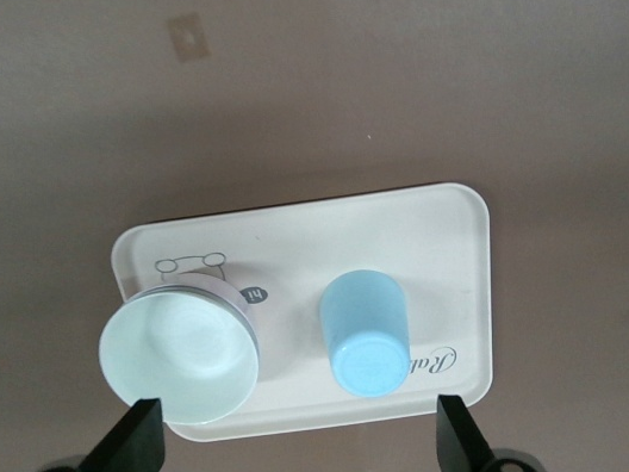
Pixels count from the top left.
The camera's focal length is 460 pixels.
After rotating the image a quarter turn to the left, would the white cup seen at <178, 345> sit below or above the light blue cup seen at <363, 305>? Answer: below
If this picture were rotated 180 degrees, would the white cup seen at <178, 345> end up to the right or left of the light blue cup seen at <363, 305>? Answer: right
